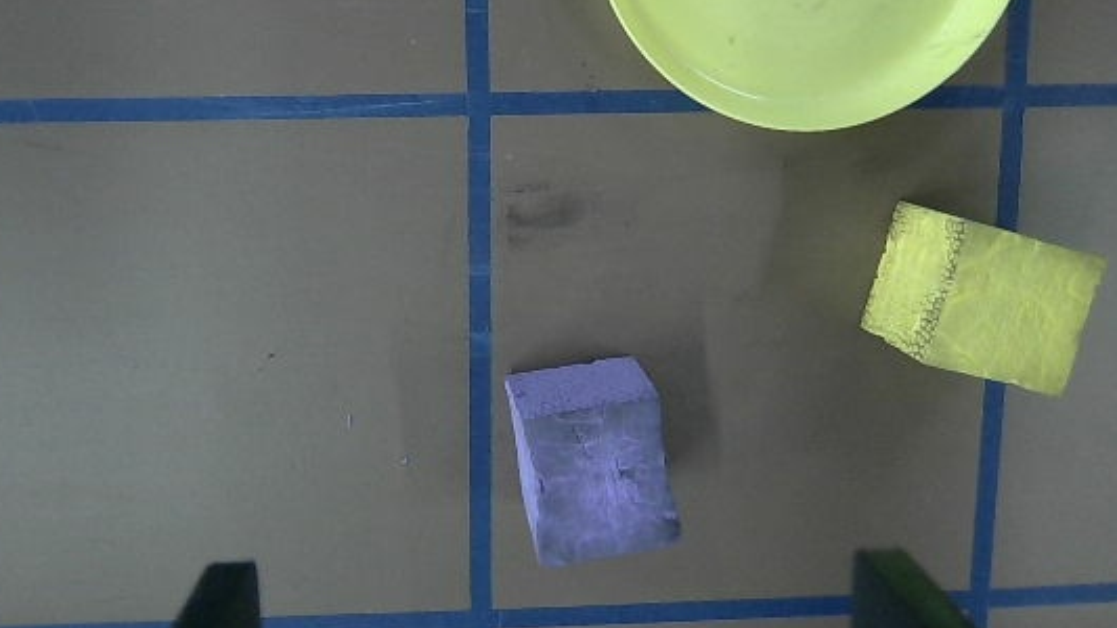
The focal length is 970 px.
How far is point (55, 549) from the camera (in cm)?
43.3
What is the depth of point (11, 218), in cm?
41.1
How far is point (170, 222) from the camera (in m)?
0.415
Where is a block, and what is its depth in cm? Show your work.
Position in the image: (600, 501)
Edge pixels: (576, 364), (608, 556)
Size in pixels = √((608 - 576)² + (556 - 364)²) = 195 px
Real size ≈ 7.9 cm
Distance = focal length · real size / size in pixels = 970 · 7.9 / 195 = 39.3 cm
